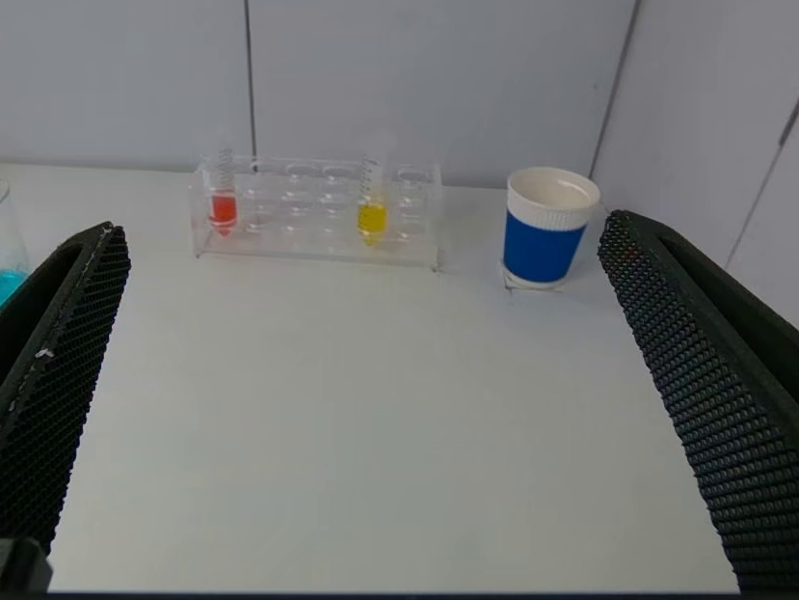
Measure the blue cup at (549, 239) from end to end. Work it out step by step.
Physical size ~ 10.7 cm
Endpoints: (546, 287), (555, 168)
Size in the image = sqrt((555 - 546)**2 + (287 - 168)**2) = 119 px
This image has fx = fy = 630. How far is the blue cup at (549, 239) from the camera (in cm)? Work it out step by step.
Distance from the camera = focal length * physical size / size in the image = 630 * 10.7 / 119 = 56.6 cm
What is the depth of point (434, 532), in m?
0.37
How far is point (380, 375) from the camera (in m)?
0.48
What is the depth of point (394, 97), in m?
0.70
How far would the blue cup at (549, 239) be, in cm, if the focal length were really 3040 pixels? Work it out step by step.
Distance from the camera = focal length * physical size / size in the image = 3040 * 10.7 / 119 = 273.3 cm
